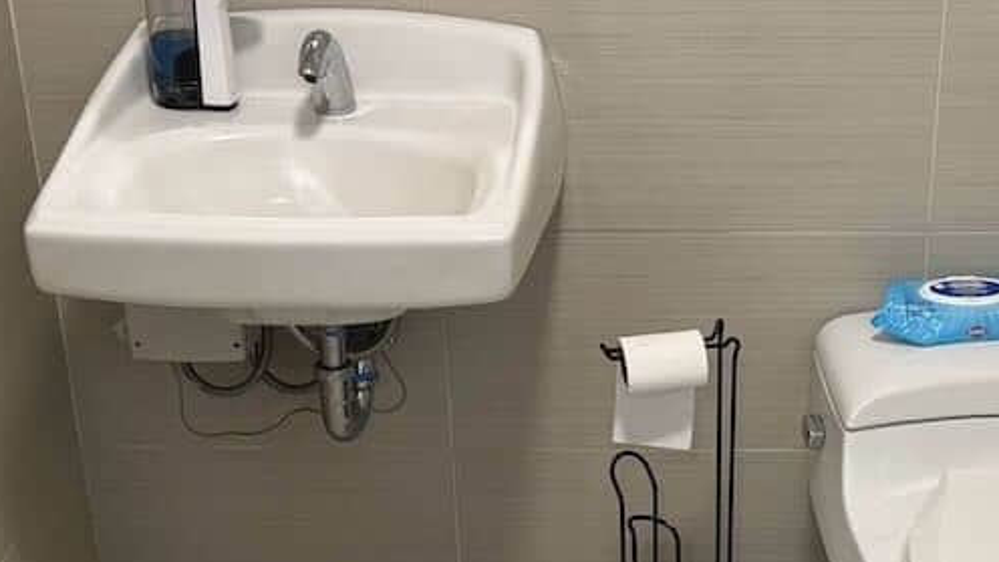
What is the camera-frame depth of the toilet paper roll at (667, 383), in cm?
183.5
